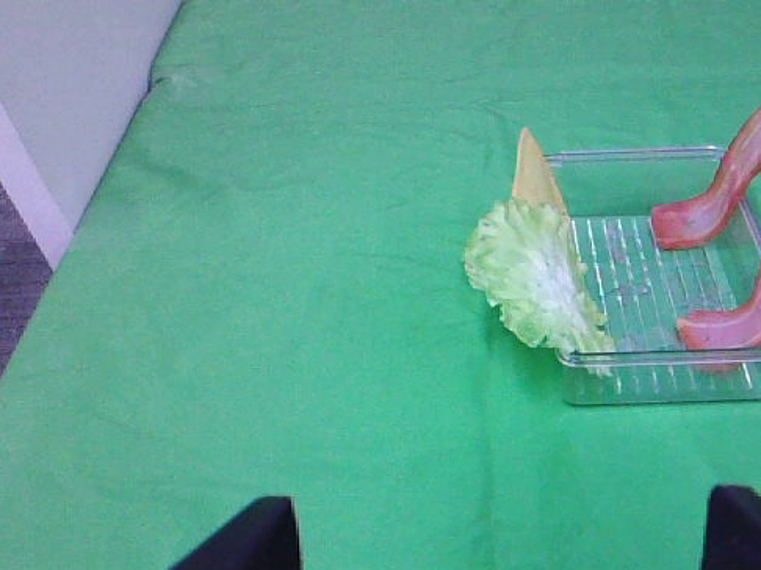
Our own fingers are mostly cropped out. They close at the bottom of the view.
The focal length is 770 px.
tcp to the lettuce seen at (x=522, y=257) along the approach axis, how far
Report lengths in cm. Approximately 32.8 centimeters
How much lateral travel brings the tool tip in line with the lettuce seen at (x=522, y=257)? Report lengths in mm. Right by 20 millimeters
